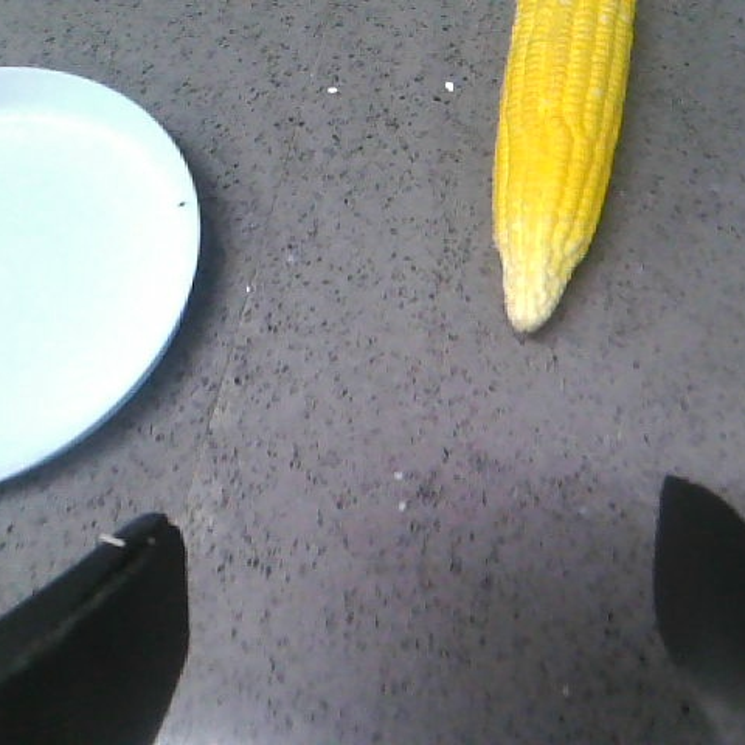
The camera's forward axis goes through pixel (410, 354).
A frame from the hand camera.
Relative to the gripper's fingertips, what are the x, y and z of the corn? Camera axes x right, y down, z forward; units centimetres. [5.9, -15.2, 18.4]
